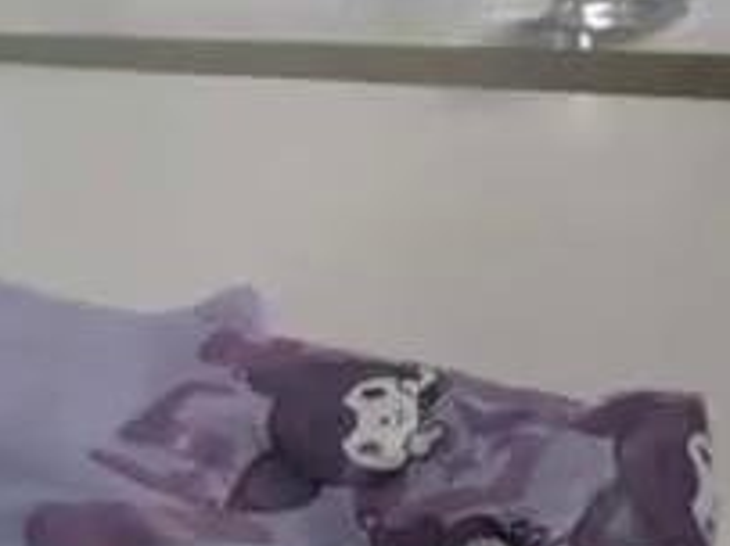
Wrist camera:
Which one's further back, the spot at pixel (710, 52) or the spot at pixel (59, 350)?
the spot at pixel (710, 52)
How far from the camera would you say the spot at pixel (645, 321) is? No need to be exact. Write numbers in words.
thirty-two centimetres
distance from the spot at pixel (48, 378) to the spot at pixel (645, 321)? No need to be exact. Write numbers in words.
fifteen centimetres
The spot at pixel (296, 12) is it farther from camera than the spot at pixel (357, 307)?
yep
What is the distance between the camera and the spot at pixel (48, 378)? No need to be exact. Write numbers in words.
thirty-one centimetres
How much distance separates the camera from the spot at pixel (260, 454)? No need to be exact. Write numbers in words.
twenty-seven centimetres
